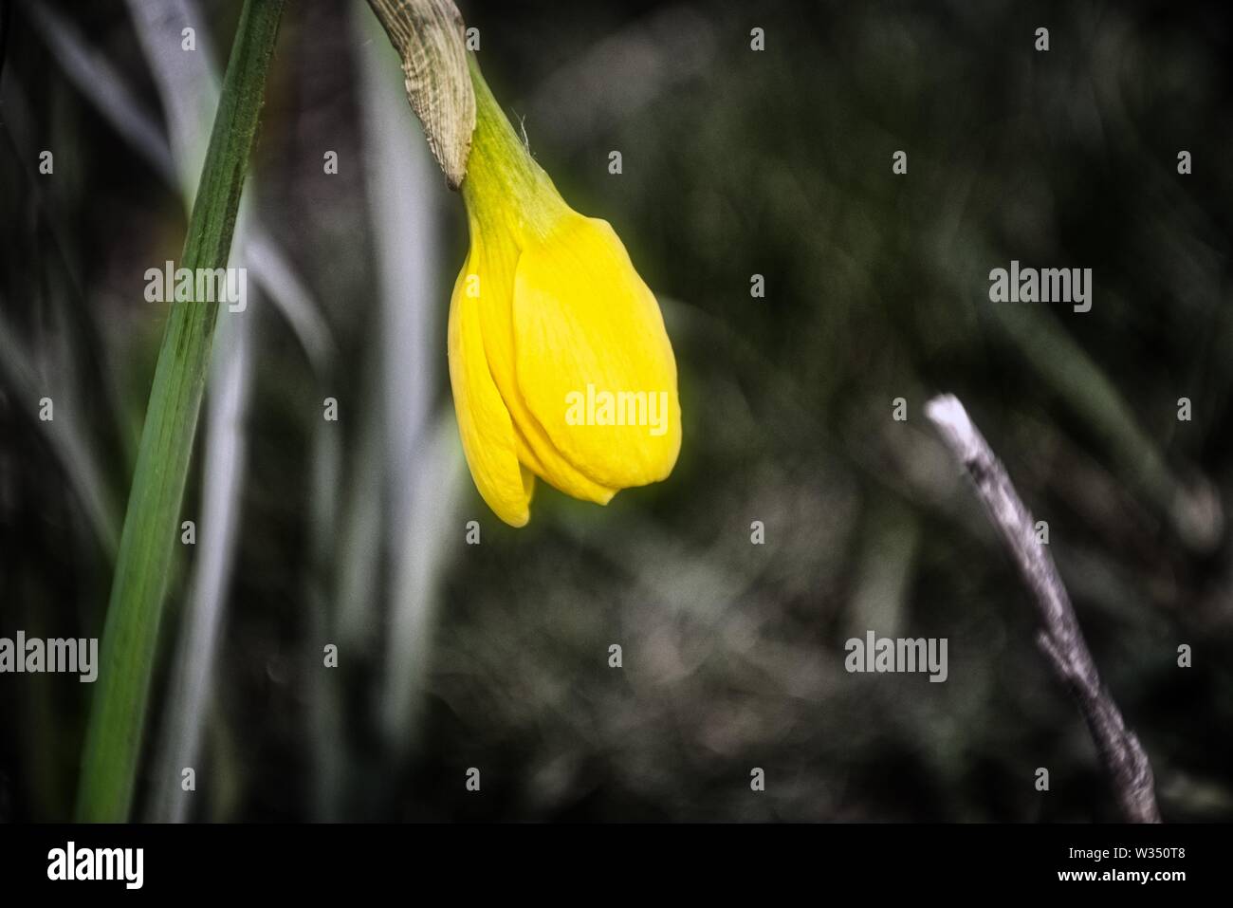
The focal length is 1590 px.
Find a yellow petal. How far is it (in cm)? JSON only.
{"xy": [506, 377], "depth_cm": 18.5}
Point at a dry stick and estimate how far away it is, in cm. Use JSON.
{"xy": [1051, 609], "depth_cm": 20.2}
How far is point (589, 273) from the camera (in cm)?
18.7
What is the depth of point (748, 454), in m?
0.237
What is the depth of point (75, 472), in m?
0.231
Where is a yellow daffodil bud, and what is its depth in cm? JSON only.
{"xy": [553, 341], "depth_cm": 18.5}
